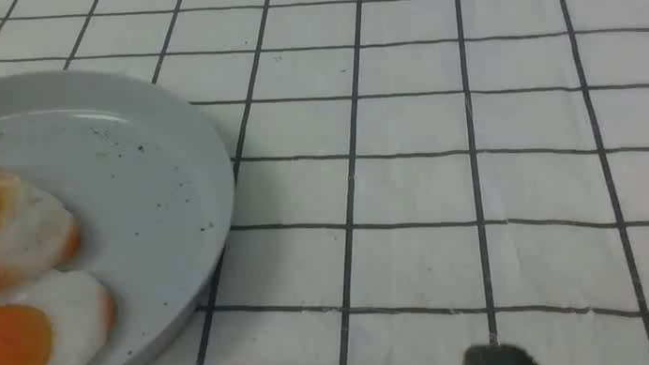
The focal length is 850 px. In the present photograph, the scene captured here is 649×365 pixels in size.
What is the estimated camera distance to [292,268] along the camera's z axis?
30.8cm

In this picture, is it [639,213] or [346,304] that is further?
[639,213]

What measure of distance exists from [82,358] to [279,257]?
0.080 metres

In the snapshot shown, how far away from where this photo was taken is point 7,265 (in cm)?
30.2

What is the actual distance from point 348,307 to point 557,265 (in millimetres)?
73

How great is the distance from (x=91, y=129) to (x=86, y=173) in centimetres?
2.8

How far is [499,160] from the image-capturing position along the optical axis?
341 millimetres

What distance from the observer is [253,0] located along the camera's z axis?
44.4cm

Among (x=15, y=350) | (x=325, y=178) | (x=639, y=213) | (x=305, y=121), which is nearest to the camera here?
(x=15, y=350)

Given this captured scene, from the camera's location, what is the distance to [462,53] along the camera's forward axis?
0.396 metres

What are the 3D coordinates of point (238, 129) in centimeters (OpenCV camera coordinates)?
(-3.7, -2.3, 36.9)

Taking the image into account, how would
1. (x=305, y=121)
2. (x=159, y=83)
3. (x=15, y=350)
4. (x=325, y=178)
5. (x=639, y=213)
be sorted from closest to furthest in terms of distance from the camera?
(x=15, y=350) < (x=639, y=213) < (x=325, y=178) < (x=305, y=121) < (x=159, y=83)

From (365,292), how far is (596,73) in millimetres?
154

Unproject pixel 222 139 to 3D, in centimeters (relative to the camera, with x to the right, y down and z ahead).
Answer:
(-4.4, -1.9, 36.6)

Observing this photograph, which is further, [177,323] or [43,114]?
[43,114]

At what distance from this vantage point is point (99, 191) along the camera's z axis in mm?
343

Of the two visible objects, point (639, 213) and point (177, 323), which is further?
point (639, 213)

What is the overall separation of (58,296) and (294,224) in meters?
0.091

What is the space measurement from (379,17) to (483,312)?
0.186 meters

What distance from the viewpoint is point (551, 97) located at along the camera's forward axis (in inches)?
14.44

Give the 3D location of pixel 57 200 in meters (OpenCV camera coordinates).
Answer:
(-0.109, 0.007, 0.341)

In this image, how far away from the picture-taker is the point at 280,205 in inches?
13.06

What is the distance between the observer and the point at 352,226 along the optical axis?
0.321 metres
